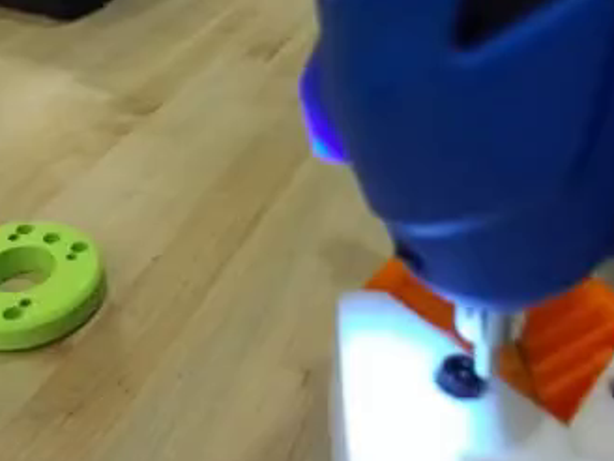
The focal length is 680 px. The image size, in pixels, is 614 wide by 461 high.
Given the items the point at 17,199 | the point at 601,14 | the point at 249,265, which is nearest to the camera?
the point at 601,14

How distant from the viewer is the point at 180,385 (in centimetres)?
35.0

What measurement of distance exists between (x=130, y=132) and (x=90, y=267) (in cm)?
18.1

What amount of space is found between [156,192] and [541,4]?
432mm

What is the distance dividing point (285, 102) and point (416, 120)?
0.527 metres

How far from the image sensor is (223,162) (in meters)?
0.510

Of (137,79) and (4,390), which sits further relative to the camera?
(137,79)

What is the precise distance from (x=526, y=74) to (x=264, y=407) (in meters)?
0.299

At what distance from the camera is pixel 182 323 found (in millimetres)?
382

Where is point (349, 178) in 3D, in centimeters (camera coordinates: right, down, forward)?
(3.1, -3.8, 50.6)

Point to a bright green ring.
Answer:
(17, 285)

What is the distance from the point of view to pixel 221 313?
1.277ft

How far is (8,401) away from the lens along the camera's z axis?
33.5 centimetres

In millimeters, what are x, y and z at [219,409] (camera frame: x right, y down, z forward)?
(-43, 88, 339)

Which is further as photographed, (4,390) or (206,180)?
(206,180)

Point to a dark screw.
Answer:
(463,377)

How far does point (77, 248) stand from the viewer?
0.401m

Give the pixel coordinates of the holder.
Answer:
(463, 437)

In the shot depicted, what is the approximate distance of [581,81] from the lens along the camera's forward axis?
0.064 metres

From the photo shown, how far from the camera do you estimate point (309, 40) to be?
68.9 cm
